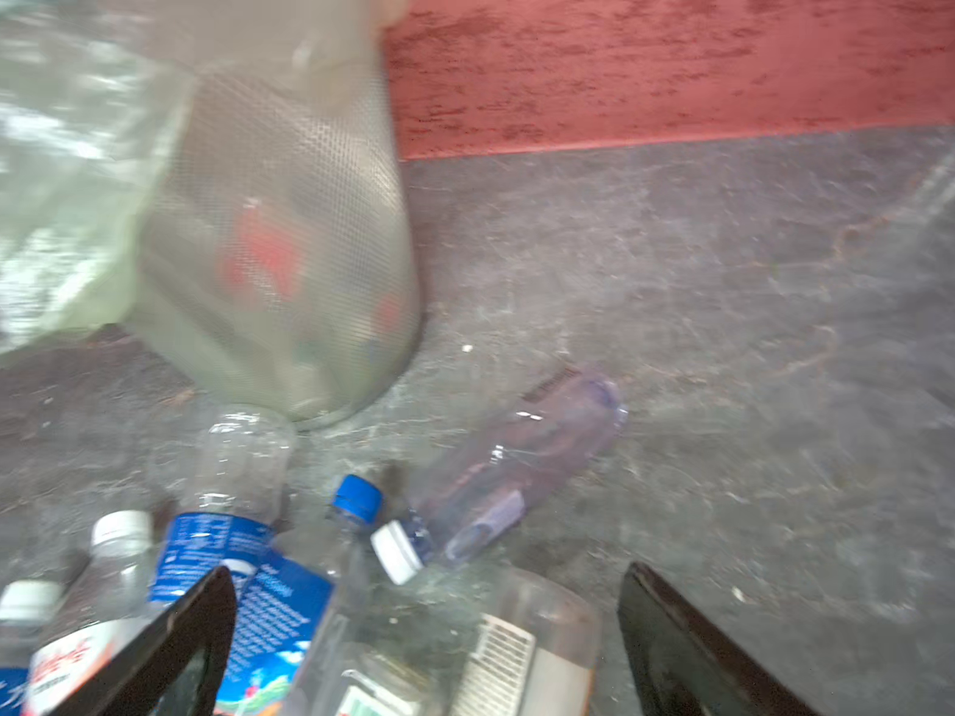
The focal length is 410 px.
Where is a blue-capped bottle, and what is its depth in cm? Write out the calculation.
Position in the image: (304, 598)
Endpoints: (247, 584), (350, 635)
Span in pixels = sqrt((350 - 247)^2 + (635 - 584)^2) = 115 px
True span ≈ 6.1 cm
Distance from the camera = focal length * true span / span in pixels = 410 * 6.1 / 115 = 21.7 cm
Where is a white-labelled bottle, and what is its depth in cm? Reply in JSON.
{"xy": [101, 618], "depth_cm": 23.3}
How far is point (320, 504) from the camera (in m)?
0.31
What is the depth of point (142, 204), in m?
0.15
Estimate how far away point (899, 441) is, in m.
0.26
